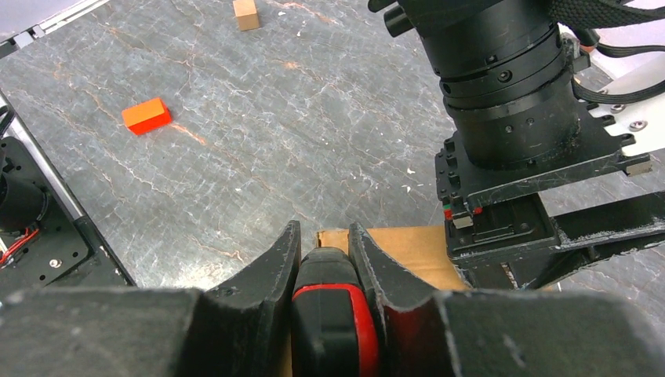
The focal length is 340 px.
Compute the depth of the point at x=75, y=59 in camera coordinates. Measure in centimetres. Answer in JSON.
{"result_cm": 48.2}
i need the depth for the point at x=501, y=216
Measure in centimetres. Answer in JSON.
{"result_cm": 18.2}
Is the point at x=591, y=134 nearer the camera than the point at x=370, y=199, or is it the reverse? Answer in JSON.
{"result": "point at x=591, y=134"}
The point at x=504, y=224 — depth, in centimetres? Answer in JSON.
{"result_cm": 17.8}
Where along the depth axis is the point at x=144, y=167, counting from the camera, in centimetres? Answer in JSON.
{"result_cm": 44.0}
